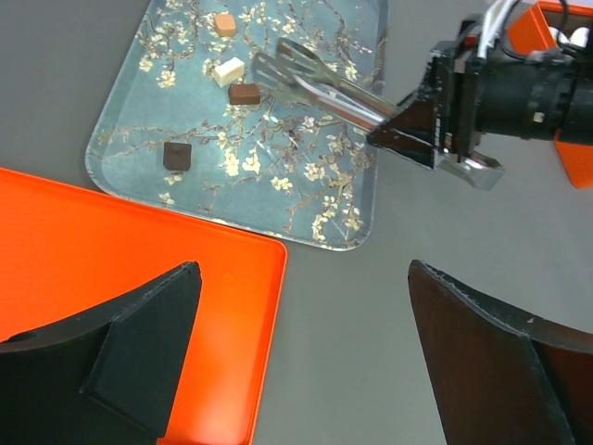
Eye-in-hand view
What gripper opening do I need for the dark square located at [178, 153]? about 25 millimeters
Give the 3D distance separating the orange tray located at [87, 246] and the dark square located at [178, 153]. about 123 millimeters
